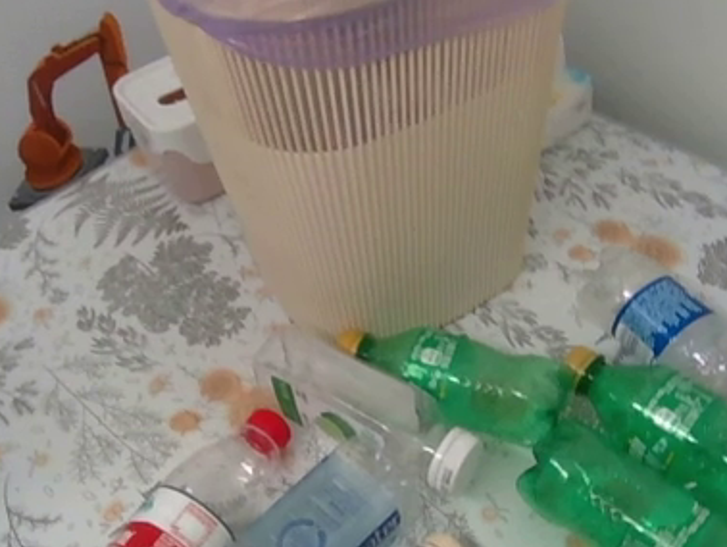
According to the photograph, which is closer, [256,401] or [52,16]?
[256,401]

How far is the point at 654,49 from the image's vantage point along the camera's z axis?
0.733m

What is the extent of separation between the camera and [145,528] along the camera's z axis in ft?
1.377

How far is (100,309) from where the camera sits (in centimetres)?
64.3

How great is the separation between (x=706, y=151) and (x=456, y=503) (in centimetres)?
46.2

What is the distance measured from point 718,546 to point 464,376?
0.564ft

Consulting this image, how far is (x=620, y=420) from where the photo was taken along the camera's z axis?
46.6 centimetres

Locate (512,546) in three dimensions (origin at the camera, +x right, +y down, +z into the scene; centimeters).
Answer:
(9.2, 16.8, 45.8)

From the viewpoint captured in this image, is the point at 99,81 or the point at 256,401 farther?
the point at 99,81

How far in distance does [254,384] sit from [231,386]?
0.058 ft

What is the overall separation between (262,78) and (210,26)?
0.036m

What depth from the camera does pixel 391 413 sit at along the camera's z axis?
18.83 inches

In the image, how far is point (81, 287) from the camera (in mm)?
666

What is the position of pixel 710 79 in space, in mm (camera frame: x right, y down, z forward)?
(316, -175, 707)

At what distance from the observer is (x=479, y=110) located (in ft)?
1.501

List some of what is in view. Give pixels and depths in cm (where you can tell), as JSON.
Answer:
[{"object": "clear crumpled bottle", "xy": [306, 538]}, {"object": "blue-label bottle", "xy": [672, 322], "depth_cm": 49.9}, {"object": "small white box", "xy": [162, 133], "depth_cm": 67.9}, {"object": "flowered table", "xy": [16, 341], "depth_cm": 62.8}]

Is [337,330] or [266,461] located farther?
[337,330]

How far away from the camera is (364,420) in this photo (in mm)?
475
